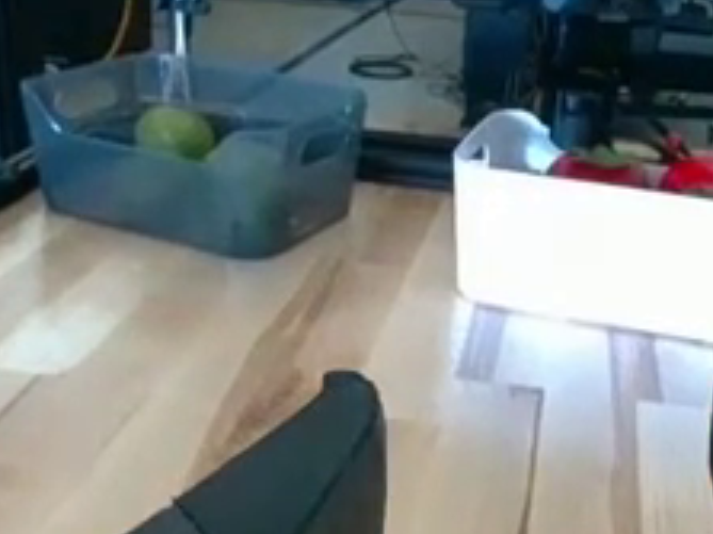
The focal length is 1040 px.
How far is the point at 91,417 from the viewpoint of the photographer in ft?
1.53

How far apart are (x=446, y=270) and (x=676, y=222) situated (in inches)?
6.13

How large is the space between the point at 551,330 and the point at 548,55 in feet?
0.76

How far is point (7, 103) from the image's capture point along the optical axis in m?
1.65

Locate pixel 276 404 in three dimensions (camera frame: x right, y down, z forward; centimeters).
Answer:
(-3.5, 6.2, 47.9)

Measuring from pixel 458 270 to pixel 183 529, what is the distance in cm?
51.5

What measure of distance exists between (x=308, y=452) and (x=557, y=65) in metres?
0.65

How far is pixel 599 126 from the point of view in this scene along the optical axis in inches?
27.38

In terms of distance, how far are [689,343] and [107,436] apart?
0.30m

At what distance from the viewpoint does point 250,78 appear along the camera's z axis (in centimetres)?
73.9

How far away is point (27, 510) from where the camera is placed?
0.40m

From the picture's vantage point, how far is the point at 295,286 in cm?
60.2

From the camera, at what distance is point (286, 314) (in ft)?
1.85

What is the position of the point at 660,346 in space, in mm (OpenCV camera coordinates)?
(163, 42, 539)

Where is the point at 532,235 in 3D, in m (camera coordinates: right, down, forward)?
(0.096, -0.017, 0.553)

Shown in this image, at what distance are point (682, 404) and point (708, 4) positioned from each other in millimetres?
220

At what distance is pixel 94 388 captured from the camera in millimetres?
489

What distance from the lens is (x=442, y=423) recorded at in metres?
0.47
